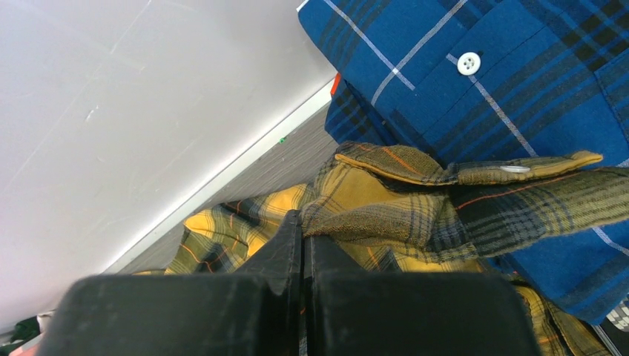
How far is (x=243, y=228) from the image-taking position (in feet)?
1.441

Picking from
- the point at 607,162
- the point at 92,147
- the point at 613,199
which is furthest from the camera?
the point at 92,147

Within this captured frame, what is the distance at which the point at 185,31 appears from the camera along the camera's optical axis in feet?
0.820

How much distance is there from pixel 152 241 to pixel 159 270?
53 millimetres

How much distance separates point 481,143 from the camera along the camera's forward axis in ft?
0.615

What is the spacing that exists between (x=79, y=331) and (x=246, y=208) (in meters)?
0.427

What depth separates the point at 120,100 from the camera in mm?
279

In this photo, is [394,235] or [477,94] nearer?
[394,235]

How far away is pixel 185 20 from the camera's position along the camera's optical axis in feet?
0.790

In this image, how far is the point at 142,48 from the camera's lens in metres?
0.245

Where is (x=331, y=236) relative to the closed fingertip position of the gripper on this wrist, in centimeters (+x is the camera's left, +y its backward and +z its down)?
(-1.0, 3.7, 0.1)

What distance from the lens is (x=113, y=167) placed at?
0.359 m

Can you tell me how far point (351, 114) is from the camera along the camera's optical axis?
0.265 m

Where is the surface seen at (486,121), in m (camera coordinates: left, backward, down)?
(-0.102, -0.185, -0.035)

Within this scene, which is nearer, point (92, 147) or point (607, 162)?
point (607, 162)

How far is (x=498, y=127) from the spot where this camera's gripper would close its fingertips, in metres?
0.125

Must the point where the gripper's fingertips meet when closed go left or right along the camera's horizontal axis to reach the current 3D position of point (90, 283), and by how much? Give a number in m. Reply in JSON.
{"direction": "left", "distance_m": 0.021}

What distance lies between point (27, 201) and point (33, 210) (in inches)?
0.91

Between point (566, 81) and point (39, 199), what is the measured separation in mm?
467

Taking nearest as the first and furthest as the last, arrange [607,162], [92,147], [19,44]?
[607,162]
[19,44]
[92,147]

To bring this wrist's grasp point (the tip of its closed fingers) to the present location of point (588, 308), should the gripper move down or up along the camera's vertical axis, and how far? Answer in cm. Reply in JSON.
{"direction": "down", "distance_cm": 4.6}

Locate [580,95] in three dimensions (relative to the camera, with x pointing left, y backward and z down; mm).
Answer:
(-139, -163, -45)

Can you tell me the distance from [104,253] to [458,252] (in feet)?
2.051

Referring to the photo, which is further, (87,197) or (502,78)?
(87,197)

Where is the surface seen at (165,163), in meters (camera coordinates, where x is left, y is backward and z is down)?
(0.186, -0.408, -0.024)

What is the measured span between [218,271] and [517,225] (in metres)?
0.440

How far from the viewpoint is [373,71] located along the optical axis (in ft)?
0.739
